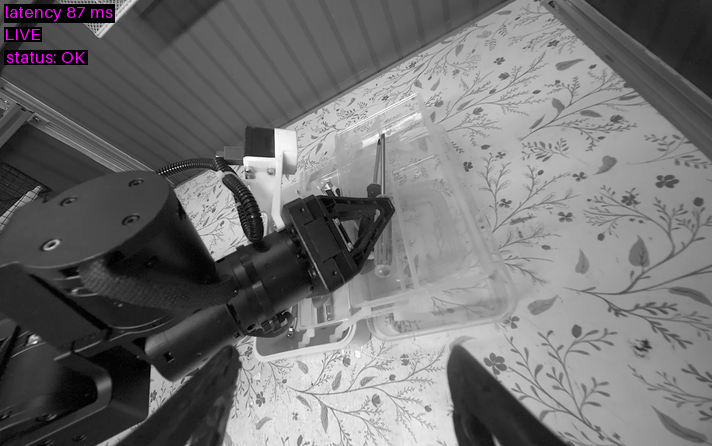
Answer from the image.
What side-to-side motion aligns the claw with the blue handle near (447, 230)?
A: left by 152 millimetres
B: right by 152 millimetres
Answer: B: right by 152 millimetres
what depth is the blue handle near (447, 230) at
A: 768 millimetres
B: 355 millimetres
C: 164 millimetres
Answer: B: 355 millimetres
